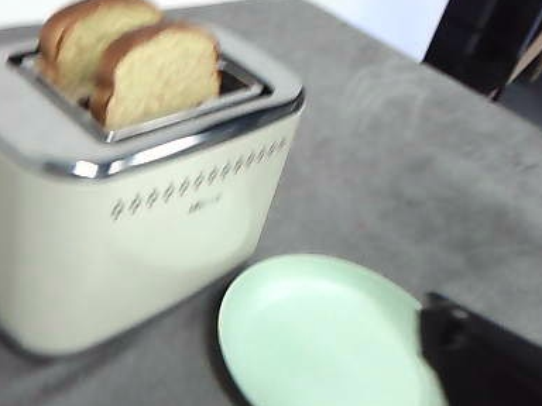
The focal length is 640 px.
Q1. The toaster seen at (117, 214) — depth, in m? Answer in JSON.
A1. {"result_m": 0.388}

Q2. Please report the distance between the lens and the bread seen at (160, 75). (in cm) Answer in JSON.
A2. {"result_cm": 42.0}

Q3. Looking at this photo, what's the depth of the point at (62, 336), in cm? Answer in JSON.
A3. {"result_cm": 43.9}

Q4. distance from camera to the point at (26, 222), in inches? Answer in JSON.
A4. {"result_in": 15.0}

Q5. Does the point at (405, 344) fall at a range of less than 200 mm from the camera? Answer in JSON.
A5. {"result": false}

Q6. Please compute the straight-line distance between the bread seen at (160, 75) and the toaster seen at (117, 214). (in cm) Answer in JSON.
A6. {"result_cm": 10.0}

